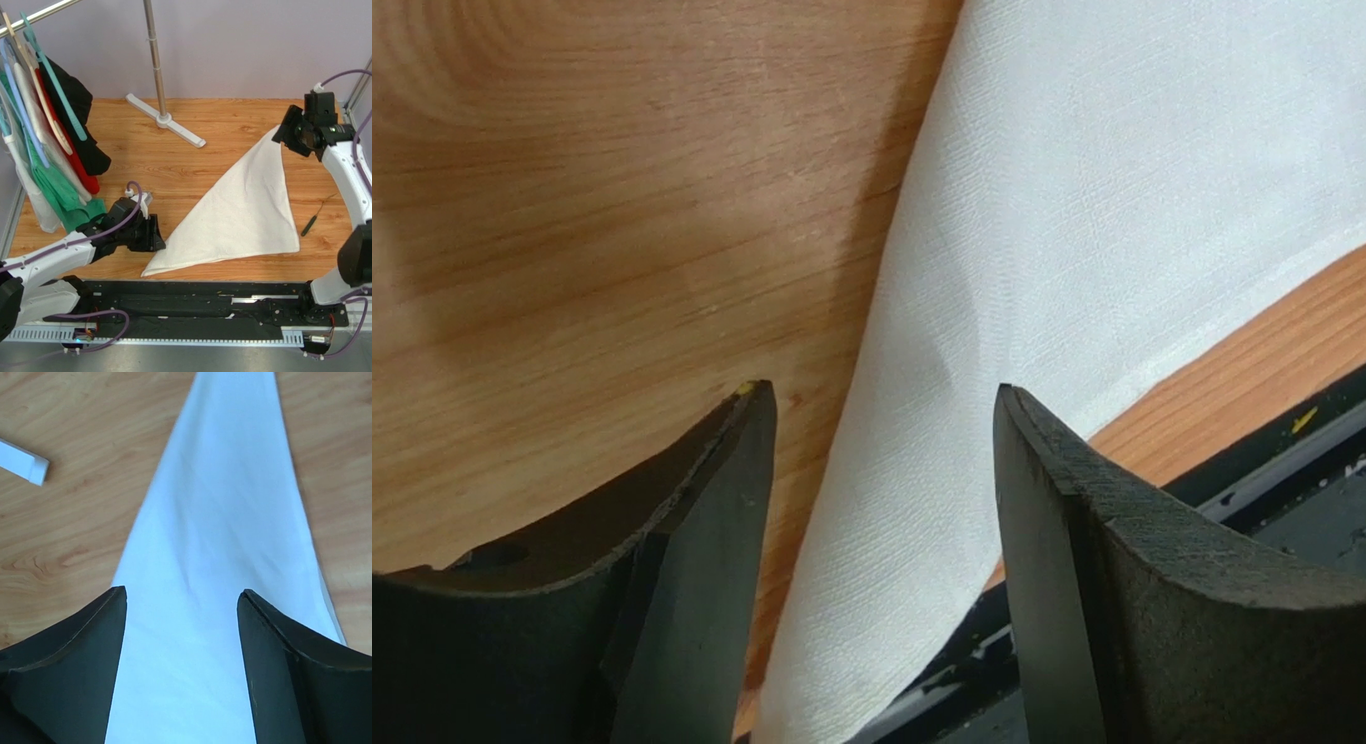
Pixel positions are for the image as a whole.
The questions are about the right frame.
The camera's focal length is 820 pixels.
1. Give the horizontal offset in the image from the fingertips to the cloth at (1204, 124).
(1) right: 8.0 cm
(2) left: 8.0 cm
(1) right: 8.0 cm
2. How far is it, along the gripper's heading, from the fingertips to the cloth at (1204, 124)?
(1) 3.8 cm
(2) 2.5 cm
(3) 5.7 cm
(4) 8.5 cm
(4) 8.5 cm
